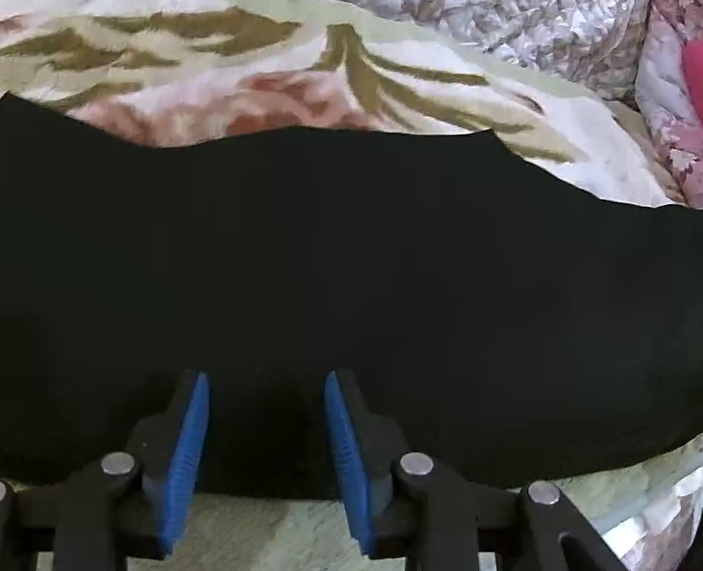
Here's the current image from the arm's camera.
If you measured from the camera, how much farther would pixel (508, 26) be than pixel (365, 561)?
Answer:
13.2in
Does this frame include the floral fleece blanket? Yes or no?
Answer:
yes
